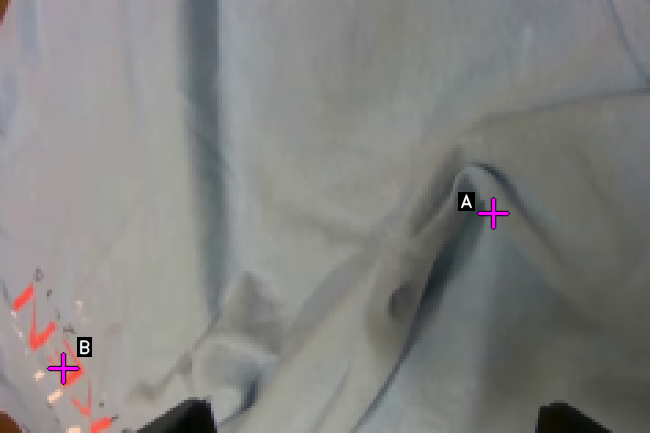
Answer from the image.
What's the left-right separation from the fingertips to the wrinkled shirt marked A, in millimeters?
right by 34
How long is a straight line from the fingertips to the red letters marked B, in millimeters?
384
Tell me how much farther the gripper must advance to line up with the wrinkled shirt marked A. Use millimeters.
56
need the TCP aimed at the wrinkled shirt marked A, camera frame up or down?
up
